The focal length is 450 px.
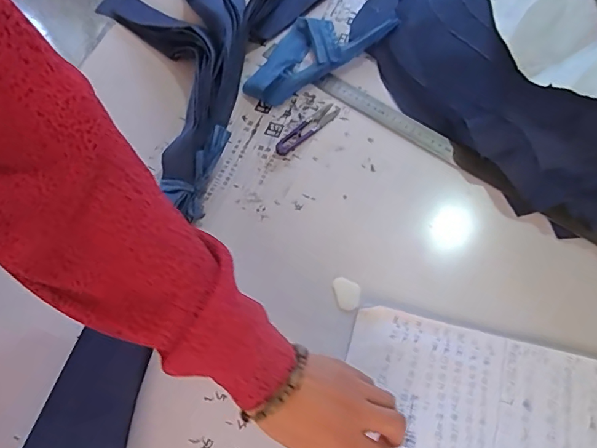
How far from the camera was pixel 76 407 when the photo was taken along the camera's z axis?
0.416m

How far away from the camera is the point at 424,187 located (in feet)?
1.757

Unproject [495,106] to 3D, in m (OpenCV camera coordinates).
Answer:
(0.222, -0.132, 0.498)

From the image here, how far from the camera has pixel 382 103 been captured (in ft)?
1.946

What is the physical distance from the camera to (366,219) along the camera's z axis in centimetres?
52.5

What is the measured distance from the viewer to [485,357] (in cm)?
43.6

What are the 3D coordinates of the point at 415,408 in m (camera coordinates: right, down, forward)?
(0.112, 0.176, 0.427)

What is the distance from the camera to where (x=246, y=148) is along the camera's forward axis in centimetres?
57.9

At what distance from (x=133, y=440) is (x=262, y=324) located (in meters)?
0.188

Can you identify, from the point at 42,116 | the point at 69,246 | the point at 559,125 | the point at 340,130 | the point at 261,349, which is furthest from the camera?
the point at 340,130

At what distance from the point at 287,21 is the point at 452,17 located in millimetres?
247

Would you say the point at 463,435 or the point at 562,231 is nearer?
the point at 463,435

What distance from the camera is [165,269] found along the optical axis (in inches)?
12.62

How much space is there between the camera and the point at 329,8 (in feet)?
2.275

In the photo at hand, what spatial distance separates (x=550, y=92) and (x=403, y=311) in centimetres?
27.1

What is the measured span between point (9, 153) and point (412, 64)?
484mm

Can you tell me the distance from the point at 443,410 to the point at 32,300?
18.35 inches

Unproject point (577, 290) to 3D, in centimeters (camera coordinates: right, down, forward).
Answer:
(30.1, 7.1, 47.3)

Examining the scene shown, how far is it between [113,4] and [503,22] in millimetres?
569

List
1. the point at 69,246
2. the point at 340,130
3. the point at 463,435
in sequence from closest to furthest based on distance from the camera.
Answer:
the point at 69,246
the point at 463,435
the point at 340,130

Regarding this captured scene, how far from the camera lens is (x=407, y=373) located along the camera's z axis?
0.439 meters

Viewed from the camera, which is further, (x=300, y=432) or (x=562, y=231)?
(x=562, y=231)

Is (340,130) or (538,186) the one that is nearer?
(538,186)
